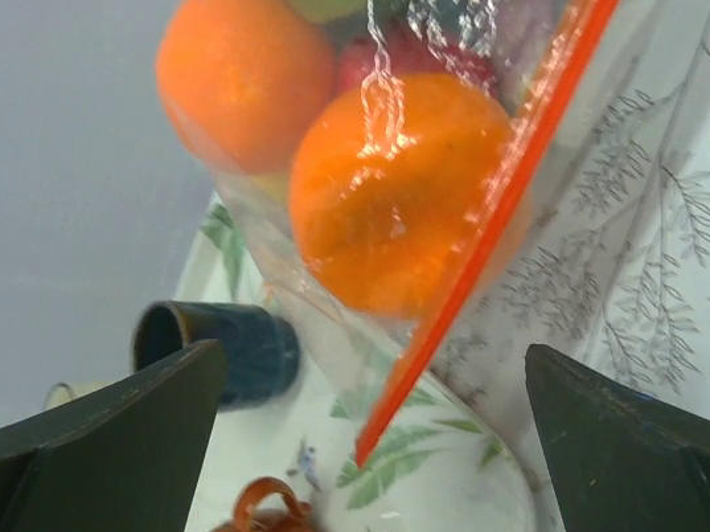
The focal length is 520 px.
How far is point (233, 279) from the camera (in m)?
0.377
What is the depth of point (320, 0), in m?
0.171
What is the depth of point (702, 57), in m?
0.188
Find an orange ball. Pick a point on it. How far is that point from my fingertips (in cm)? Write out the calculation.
Where the fingertips would meet: at (373, 353), depth ≈ 14.9 cm
Orange ball: at (246, 74), depth ≈ 18.4 cm
Forward = object depth − fingertip depth = 18.4 − 14.9 = 3.5 cm
Right of the fingertips ≈ -4.6 cm
Down from the fingertips ≈ -9.5 cm
Distance = √(forward² + right² + down²) = √(3.5² + (-4.6)² + (-9.5)²) = 11.1 cm
